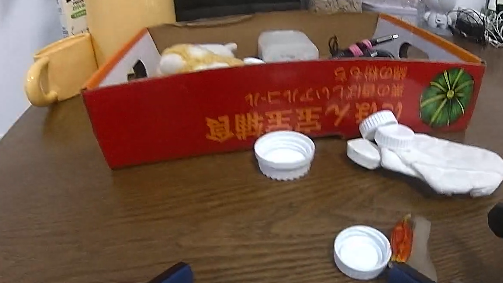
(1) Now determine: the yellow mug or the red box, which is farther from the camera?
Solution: yellow mug
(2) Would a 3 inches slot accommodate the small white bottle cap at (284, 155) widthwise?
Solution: yes
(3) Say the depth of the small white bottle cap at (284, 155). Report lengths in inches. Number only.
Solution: 8.6
